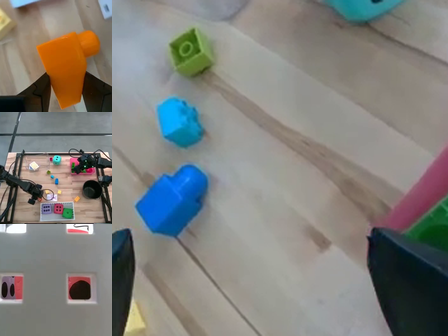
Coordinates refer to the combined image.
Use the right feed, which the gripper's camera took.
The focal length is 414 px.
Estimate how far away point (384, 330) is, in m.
0.261
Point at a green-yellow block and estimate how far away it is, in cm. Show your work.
Pixel: (188, 49)
Edge pixels: (172, 66), (208, 41)
Size in pixels = √((208 - 172)² + (66 - 41)²) = 44 px
True size ≈ 4.0 cm
Distance = focal length × true size / size in pixels = 414 × 4.0 / 44 = 37.6 cm
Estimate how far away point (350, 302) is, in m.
0.274
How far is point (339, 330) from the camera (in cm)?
27.4
